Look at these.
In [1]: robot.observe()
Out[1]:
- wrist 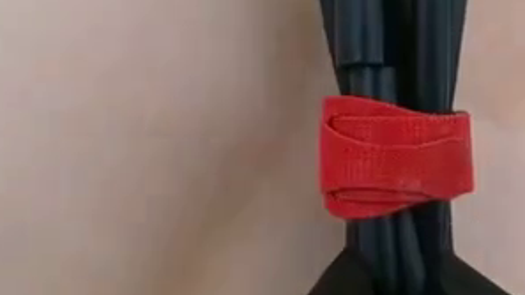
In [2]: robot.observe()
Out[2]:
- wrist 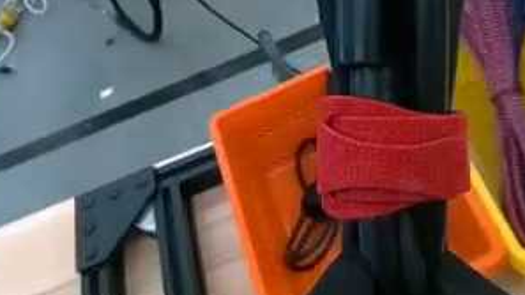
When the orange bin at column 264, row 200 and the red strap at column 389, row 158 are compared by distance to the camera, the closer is the red strap.
